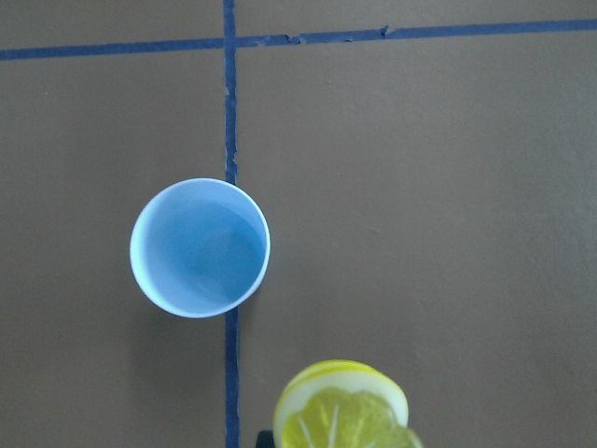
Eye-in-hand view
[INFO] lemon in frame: yes
